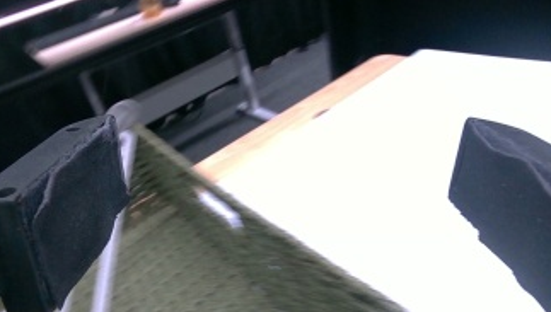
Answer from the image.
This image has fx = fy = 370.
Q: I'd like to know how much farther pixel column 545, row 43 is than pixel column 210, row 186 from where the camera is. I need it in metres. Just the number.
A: 0.34
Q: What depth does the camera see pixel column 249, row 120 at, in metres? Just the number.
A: 2.12
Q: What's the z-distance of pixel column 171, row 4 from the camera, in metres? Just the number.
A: 1.39
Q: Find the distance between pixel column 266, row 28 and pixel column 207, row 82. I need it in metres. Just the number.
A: 0.82
